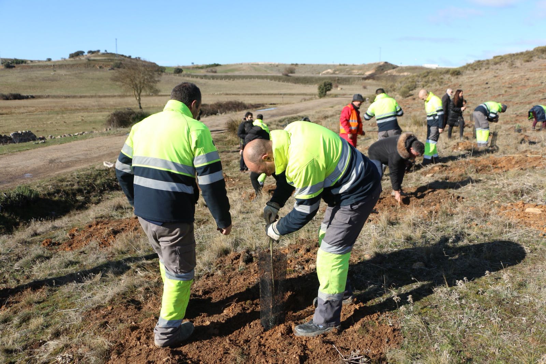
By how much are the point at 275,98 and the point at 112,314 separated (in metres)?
45.2

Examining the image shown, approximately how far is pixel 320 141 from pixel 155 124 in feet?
4.14

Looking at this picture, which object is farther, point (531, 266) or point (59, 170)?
point (59, 170)

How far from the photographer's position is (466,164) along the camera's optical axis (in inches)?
315

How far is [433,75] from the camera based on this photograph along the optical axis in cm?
3272

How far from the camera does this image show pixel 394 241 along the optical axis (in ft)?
15.9

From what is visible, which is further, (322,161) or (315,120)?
(315,120)

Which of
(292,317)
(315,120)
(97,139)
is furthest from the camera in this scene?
(315,120)

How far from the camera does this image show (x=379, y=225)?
5285 millimetres

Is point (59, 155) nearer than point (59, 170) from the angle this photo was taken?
No

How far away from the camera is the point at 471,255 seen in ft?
14.0

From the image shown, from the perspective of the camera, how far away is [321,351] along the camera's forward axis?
9.55 ft

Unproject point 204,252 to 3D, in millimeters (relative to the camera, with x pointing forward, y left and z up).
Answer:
(4961, 945, -974)

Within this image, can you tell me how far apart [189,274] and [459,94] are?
380 inches

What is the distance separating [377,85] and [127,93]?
41053mm

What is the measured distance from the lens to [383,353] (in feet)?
9.55

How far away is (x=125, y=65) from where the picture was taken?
34969mm

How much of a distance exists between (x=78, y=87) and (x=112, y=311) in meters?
57.0

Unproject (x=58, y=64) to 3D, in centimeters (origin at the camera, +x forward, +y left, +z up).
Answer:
(7912, 4749, 2611)

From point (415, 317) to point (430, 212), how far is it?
112 inches

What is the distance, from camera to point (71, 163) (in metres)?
11.2

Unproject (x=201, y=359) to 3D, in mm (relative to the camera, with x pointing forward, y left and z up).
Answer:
(2924, 582, -1448)

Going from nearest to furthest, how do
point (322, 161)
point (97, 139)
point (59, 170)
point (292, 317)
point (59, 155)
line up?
point (322, 161), point (292, 317), point (59, 170), point (59, 155), point (97, 139)
